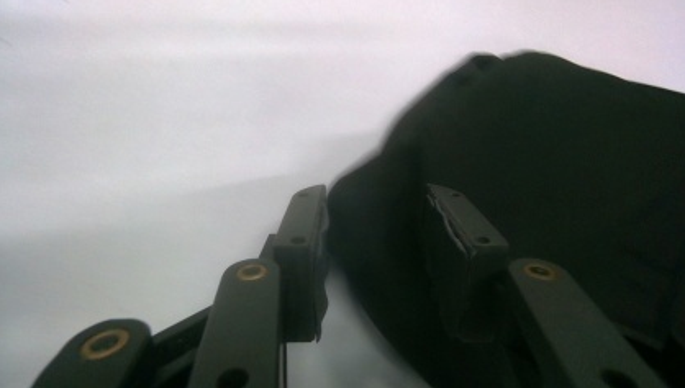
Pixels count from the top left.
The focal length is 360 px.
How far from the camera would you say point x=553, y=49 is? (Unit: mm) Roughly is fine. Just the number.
192

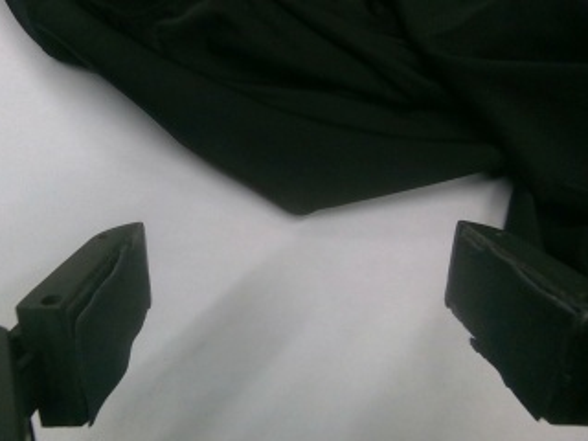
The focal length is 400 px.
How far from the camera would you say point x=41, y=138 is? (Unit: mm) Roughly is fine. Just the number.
170

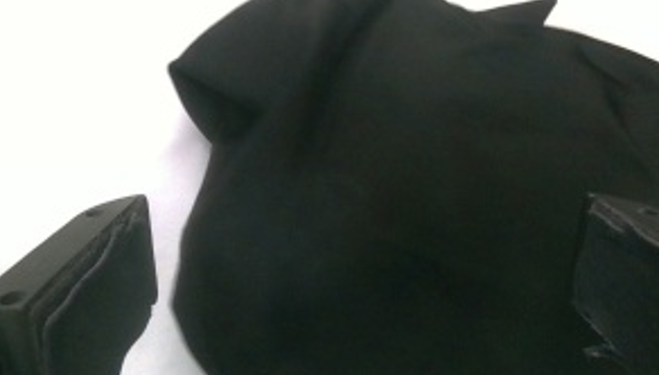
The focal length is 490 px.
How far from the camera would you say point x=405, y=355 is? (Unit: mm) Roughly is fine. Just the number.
146

